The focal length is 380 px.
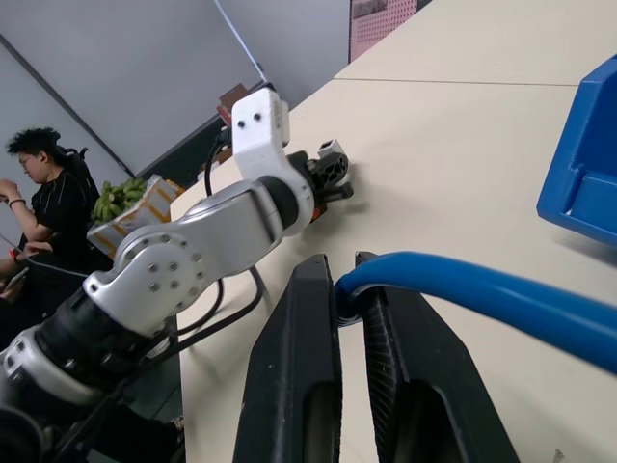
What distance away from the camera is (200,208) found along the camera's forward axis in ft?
0.833

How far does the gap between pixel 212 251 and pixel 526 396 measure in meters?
0.187

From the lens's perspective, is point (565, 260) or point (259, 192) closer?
point (565, 260)

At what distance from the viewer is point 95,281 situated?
22.6 centimetres

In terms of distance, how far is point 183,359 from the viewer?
0.319 meters

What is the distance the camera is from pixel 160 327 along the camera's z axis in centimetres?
24.3

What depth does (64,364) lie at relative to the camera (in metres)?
0.221

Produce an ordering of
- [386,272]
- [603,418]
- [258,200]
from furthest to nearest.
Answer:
[258,200]
[603,418]
[386,272]

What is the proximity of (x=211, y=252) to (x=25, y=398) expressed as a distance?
134 mm

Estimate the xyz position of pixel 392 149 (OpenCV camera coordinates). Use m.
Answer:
(0.087, -0.081, 0.376)

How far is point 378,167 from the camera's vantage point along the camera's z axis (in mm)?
368

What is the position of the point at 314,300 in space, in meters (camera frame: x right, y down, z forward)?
(0.002, 0.014, 0.076)

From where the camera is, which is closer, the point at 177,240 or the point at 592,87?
the point at 592,87

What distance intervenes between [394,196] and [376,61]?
0.380 meters

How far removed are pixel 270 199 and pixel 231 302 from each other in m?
0.117

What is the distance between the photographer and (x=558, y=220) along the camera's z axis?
0.182 metres

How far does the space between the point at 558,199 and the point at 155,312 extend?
229 millimetres

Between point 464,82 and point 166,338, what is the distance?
36.9 cm

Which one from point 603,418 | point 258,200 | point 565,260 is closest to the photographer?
point 603,418

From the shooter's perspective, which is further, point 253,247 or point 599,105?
point 253,247

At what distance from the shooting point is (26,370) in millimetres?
218

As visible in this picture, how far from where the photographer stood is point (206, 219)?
0.242m

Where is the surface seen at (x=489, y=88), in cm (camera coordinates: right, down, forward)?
(17.4, -13.5, 35.7)
